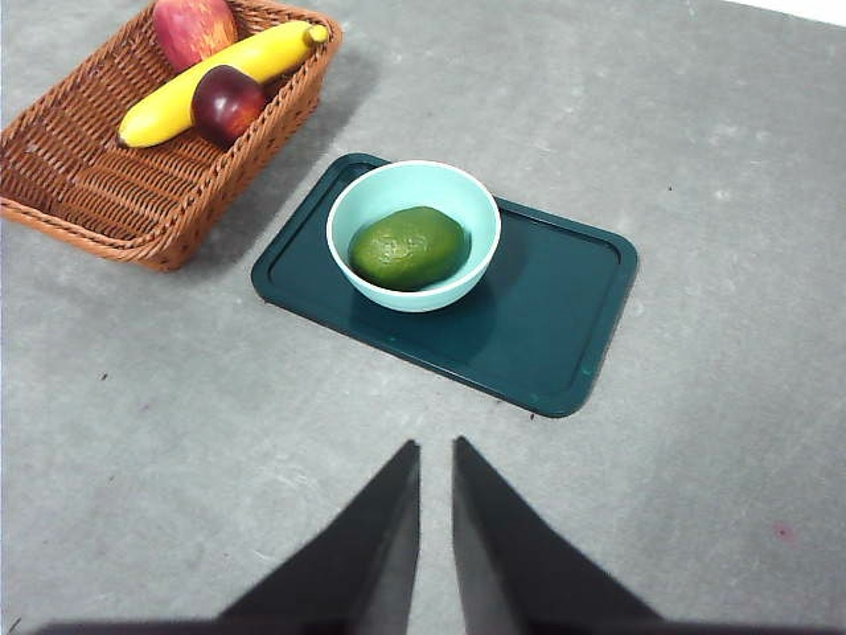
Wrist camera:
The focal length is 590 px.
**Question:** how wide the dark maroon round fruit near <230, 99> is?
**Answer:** Somewhere near 6 centimetres.

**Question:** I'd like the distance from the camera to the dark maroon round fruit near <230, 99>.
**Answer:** 48 centimetres, roughly.

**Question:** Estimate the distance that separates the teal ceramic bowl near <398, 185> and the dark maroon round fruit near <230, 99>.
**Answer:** Roughly 16 centimetres in a straight line.

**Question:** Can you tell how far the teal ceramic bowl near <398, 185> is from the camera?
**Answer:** 45 centimetres or so.

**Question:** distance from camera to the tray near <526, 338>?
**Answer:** The camera is 43 centimetres from the tray near <526, 338>.

